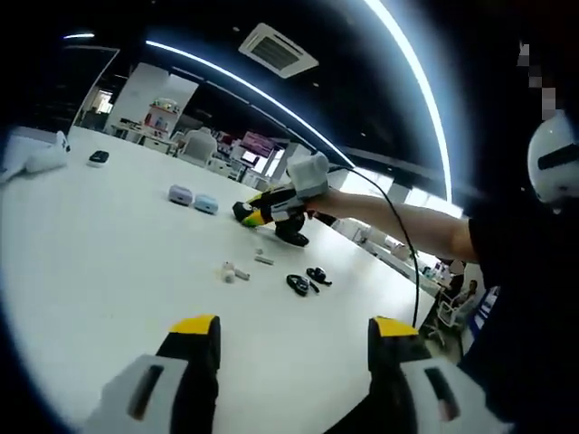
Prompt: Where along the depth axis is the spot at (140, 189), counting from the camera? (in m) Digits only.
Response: 0.257

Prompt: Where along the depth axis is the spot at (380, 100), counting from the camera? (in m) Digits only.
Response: 2.206

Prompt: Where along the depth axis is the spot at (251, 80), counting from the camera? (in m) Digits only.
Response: 3.004

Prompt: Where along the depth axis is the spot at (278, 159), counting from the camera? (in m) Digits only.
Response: 6.048

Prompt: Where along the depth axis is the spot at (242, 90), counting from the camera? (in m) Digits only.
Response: 3.634

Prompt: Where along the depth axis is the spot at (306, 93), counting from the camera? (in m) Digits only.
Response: 2.922

